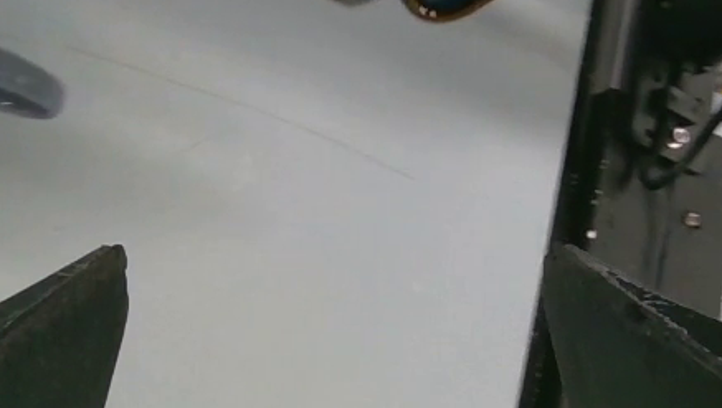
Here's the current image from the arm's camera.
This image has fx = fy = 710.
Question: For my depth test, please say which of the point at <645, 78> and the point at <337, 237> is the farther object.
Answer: the point at <645, 78>

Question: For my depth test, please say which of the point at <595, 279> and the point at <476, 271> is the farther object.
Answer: the point at <476, 271>

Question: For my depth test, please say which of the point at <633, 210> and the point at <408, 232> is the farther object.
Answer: the point at <633, 210>

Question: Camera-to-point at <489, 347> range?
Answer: 39.7 cm

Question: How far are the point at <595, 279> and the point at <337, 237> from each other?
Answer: 24.6 cm

